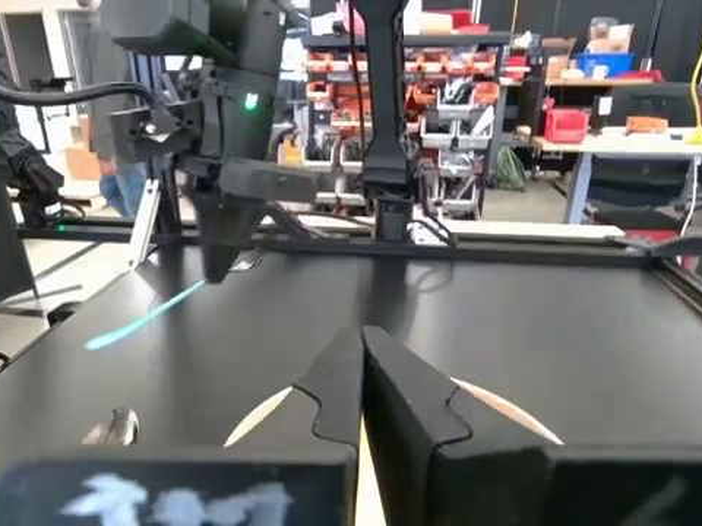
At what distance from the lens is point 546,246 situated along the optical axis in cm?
72.0

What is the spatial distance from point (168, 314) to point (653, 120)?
259.2 cm

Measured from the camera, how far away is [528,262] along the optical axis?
69.5 centimetres

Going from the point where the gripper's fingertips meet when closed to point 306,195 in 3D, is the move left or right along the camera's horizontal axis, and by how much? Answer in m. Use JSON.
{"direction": "left", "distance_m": 0.030}

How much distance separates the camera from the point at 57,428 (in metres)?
0.358

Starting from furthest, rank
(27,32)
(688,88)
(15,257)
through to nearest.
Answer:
(27,32) → (688,88) → (15,257)

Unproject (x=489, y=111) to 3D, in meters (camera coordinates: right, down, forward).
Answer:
(0.616, -0.680, 2.185)

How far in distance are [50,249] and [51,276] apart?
1.520ft

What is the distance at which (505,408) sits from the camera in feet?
1.070

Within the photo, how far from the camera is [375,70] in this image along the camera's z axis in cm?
59.5

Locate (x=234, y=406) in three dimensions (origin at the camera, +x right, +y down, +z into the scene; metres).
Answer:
(-0.098, 0.121, 0.392)

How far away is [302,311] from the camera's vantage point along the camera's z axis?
54.7 centimetres

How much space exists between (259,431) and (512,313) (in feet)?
1.758

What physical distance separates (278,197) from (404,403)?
0.231 m

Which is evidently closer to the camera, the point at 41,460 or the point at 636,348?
the point at 41,460

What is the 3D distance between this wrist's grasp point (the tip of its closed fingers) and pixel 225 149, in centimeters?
24.6

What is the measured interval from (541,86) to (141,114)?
8.146 feet

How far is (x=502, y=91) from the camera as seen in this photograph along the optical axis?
2.410 m

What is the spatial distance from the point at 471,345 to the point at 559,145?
1.950 m

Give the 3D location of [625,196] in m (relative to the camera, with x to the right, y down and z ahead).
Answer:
(1.458, -0.356, 2.643)

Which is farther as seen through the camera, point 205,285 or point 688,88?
point 688,88

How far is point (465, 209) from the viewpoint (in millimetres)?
2301

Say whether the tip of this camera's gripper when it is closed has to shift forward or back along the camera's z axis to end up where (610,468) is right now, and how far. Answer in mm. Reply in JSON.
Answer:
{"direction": "back", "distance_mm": 73}

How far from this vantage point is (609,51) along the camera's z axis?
368.1 centimetres

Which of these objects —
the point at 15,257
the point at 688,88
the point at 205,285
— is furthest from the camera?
the point at 688,88

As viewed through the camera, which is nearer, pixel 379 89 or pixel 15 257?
pixel 379 89

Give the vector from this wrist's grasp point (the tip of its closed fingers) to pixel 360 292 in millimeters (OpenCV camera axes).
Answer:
(9, 18, 485)
